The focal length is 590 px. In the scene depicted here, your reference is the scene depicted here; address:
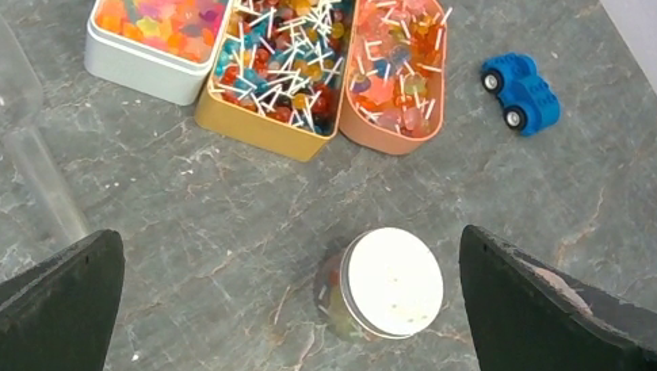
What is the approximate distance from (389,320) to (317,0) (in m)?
0.311

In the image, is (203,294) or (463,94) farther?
(463,94)

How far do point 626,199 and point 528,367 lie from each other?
65.9 centimetres

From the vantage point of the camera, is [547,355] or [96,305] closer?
[547,355]

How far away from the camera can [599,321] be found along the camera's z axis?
0.296ft

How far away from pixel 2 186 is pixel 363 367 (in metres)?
0.313

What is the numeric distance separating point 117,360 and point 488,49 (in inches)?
20.59

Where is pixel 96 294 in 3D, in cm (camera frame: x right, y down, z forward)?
(-5.1, 2.4, 12.7)

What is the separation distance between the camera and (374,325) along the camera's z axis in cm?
42.5

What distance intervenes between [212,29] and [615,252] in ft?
1.591

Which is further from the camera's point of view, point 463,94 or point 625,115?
point 625,115

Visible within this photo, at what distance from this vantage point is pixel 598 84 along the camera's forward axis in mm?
752

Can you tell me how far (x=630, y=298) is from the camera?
0.635 m

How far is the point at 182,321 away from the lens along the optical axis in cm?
43.5

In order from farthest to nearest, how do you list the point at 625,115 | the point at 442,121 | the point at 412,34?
1. the point at 625,115
2. the point at 412,34
3. the point at 442,121

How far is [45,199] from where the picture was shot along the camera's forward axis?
1.376ft

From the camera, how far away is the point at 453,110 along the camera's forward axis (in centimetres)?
63.1

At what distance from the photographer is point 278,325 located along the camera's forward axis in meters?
0.465

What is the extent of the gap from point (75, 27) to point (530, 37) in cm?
52.9

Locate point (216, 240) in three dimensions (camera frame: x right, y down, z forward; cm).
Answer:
(-9.1, 4.4, 46.9)

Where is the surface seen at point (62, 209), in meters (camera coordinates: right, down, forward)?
(-0.196, 0.017, 0.421)

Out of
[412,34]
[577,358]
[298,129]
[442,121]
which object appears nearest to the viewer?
[577,358]

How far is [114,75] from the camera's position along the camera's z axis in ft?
1.540
